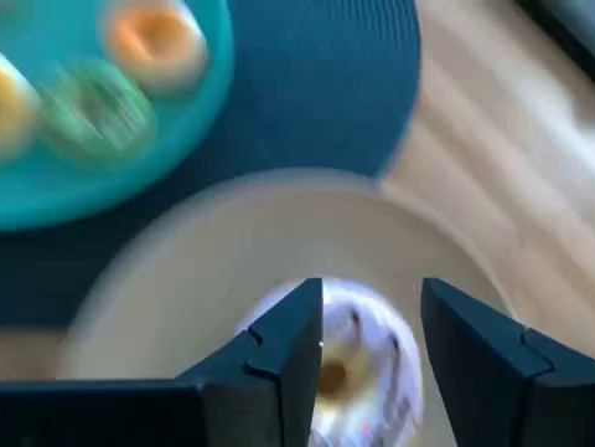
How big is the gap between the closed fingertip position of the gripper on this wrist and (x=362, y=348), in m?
0.052

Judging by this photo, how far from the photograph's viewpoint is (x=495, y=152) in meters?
0.247

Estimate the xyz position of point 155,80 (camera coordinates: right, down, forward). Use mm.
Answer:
(-70, -71, 207)

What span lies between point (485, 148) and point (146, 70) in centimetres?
20.0

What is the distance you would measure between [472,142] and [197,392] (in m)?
0.252

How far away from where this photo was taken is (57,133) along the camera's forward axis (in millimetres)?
188

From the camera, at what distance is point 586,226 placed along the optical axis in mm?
238

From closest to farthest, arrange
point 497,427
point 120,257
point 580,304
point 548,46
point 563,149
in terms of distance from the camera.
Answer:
point 497,427, point 120,257, point 580,304, point 563,149, point 548,46

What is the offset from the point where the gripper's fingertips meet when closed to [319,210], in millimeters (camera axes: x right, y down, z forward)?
(-11, -25, 86)

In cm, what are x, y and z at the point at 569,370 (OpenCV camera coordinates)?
(4.0, 2.2, 5.5)

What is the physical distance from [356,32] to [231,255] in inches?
6.70

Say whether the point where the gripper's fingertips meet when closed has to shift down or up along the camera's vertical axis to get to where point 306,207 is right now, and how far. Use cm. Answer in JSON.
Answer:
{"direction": "up", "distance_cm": 2.6}

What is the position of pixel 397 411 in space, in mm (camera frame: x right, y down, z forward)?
(37, 70, 146)

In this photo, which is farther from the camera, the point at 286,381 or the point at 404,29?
the point at 404,29

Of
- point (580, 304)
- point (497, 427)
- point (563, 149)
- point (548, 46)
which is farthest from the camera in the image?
point (548, 46)

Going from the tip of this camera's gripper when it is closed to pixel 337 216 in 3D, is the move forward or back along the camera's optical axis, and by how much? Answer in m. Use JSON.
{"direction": "forward", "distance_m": 0.087}

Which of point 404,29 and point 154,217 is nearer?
point 154,217

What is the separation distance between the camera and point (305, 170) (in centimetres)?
22.2

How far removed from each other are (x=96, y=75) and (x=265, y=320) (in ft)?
0.579

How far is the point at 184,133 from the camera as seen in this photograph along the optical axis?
0.195 metres

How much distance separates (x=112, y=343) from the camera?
6.50 inches

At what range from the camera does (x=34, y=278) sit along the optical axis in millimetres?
188

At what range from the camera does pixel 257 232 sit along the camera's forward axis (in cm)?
19.0

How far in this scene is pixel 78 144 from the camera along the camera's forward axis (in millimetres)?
188

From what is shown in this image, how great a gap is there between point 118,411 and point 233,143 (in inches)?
7.67

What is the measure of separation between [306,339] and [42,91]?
0.186 meters

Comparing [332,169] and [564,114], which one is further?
[564,114]
